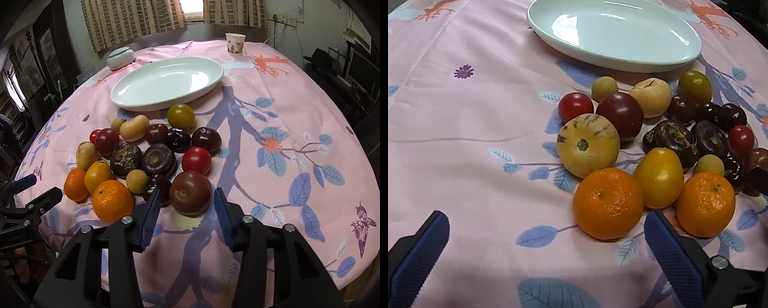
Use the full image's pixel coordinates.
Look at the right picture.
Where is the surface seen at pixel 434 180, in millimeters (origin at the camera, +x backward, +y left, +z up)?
(-161, 111, -22)

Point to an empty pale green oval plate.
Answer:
[613, 29]

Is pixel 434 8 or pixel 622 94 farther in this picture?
pixel 434 8

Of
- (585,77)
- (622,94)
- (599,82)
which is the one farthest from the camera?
(585,77)

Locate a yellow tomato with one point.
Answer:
(658, 178)

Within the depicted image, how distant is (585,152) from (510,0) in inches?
15.45

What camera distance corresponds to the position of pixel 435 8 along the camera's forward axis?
383 mm

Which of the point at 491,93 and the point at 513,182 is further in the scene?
the point at 491,93

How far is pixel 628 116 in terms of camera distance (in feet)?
0.59

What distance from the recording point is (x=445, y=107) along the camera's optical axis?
0.686ft

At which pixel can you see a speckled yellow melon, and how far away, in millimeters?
(588, 145), 164 millimeters

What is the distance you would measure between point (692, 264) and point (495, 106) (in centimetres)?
20.7

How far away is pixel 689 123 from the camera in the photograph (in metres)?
0.23

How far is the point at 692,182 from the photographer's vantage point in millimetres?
153

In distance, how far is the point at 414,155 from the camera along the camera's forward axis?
6.77 inches

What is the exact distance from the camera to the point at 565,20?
32.5 cm

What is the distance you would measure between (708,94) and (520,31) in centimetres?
26.5

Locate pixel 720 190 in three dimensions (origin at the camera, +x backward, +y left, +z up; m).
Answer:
(-0.141, -0.098, -0.025)

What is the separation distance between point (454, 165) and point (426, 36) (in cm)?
27.7

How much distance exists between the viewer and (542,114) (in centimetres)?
21.5
